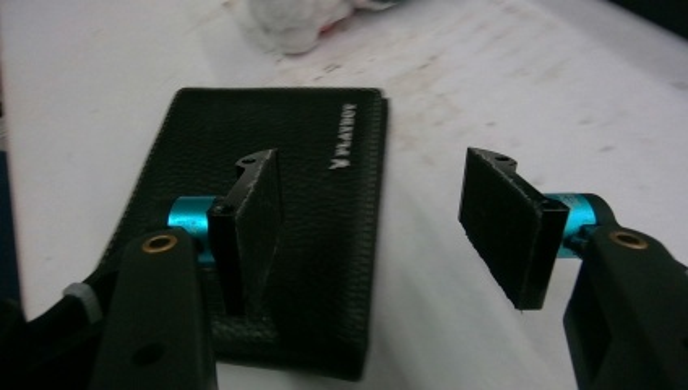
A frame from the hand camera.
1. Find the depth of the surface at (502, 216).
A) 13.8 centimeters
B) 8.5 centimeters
B) 8.5 centimeters
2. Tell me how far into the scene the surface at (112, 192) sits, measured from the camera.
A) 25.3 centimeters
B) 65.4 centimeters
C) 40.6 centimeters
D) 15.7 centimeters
D) 15.7 centimeters
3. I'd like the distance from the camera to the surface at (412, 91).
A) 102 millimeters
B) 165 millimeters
B) 165 millimeters
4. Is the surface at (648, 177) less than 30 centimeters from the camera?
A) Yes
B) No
A) Yes
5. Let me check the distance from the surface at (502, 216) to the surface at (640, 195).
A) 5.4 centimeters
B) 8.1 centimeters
B) 8.1 centimeters
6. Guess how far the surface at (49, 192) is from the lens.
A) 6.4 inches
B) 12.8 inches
A) 6.4 inches
